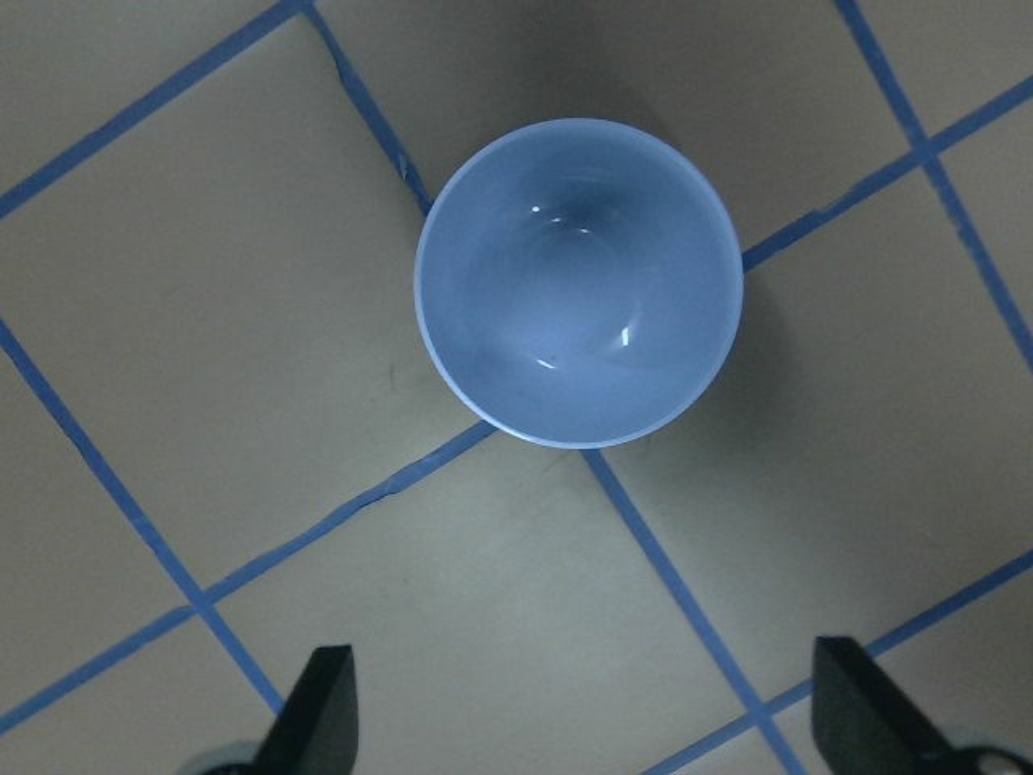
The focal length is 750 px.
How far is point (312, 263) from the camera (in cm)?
40.4
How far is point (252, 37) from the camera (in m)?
0.388
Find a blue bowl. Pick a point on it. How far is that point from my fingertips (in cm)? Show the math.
Where the fingertips would meet: at (578, 659), depth ≈ 16.0 cm
Blue bowl: at (578, 265), depth ≈ 39.6 cm
Forward = object depth - fingertip depth = 39.6 - 16.0 = 23.6 cm
Right of the fingertips ≈ 1.8 cm
Down from the fingertips ≈ -12.4 cm
Straight-line distance = sqrt(forward^2 + right^2 + down^2) = sqrt(23.6^2 + 1.8^2 + (-12.4)^2) = 26.7 cm
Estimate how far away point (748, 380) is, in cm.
41.7
